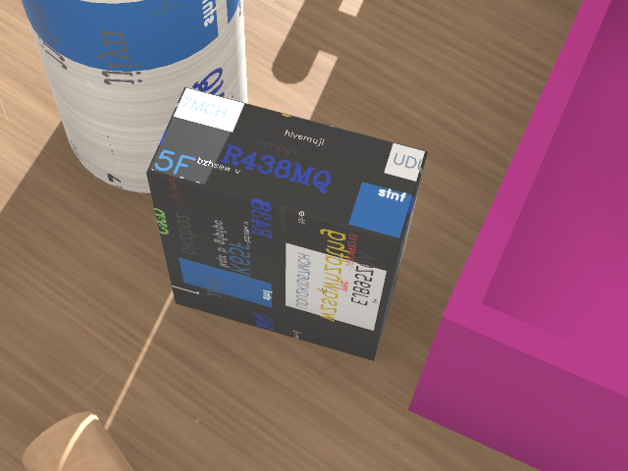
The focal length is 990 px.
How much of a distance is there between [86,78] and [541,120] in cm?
13.3

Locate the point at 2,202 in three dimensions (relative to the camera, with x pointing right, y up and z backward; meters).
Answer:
(-0.109, 0.012, -0.349)

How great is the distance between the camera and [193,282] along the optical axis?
311mm

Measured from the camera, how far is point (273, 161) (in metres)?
0.26

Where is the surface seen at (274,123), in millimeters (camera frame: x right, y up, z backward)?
(-11, 30, -266)

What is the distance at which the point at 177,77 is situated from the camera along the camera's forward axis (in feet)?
0.97

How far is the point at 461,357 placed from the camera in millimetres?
266

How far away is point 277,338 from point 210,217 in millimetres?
72

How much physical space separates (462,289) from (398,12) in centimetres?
17.4

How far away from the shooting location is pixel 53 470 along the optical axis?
281 mm

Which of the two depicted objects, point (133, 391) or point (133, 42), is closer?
point (133, 42)

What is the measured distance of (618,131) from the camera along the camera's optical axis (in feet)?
1.21

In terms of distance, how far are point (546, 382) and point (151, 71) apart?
14.1cm

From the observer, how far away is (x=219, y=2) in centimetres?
28.3

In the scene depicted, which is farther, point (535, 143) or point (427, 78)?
point (427, 78)

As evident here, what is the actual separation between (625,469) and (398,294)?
9.4 centimetres

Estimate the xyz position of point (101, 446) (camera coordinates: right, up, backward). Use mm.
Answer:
(-61, -61, -286)

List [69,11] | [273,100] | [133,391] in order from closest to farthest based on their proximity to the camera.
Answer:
[69,11], [133,391], [273,100]

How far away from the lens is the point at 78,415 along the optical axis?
290 mm

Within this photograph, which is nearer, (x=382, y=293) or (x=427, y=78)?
(x=382, y=293)

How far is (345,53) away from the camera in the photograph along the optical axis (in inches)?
15.13

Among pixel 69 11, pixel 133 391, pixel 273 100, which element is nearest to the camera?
pixel 69 11

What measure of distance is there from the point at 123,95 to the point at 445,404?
134 millimetres
